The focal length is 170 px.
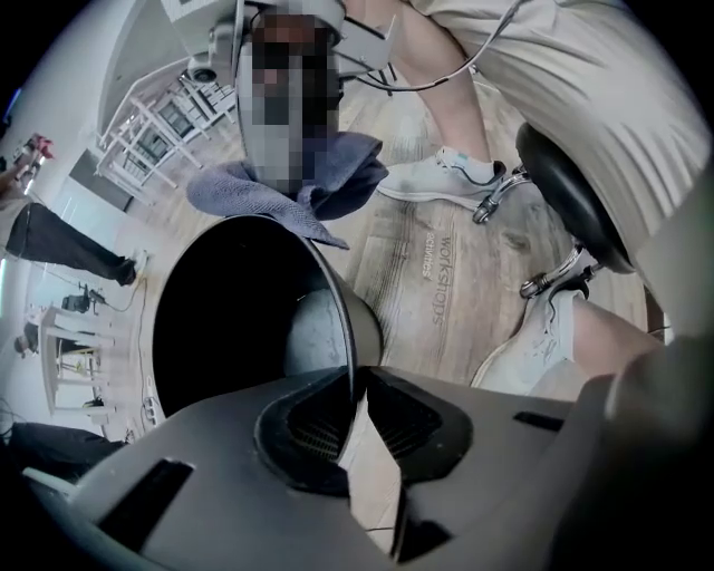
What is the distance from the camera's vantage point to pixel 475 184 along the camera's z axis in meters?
0.283

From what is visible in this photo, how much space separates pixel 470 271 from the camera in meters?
0.314

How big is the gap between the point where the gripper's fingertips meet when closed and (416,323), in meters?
0.223

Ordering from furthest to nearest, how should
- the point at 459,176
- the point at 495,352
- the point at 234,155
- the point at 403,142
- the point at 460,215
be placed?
the point at 234,155, the point at 403,142, the point at 460,215, the point at 459,176, the point at 495,352

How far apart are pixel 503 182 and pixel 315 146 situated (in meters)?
0.380

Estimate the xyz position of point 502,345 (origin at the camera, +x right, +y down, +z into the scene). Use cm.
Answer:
(27.4, 11.8, 25.6)

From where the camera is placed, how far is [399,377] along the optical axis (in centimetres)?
8.6

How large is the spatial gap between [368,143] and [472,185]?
297 millimetres

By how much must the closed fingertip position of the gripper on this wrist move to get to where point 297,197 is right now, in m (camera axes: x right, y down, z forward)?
(-0.056, -0.119, 0.007)

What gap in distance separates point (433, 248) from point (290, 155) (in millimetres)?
326

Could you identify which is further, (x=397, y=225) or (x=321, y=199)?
(x=397, y=225)

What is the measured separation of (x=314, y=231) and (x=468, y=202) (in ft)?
1.319

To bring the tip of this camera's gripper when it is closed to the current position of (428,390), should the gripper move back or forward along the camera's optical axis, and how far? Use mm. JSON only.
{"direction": "back", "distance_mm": 43}

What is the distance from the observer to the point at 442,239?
34.5 centimetres

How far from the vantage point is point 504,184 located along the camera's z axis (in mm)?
254

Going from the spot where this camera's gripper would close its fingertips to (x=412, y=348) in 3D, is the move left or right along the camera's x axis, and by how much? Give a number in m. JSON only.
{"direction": "right", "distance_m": 0.090}

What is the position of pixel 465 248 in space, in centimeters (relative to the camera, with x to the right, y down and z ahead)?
(23.2, -7.8, 32.9)

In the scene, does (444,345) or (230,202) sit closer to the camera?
(230,202)

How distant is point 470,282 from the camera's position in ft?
1.009

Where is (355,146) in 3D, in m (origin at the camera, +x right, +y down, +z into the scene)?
(-0.004, -0.118, 0.121)

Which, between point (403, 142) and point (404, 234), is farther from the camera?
point (403, 142)

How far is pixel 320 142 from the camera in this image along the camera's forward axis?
0.355 ft

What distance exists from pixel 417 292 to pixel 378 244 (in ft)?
0.443

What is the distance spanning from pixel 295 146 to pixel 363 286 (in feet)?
0.926

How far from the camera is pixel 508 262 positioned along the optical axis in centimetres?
30.0

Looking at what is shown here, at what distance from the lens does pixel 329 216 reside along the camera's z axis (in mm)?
159

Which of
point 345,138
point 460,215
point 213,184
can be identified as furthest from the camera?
point 460,215
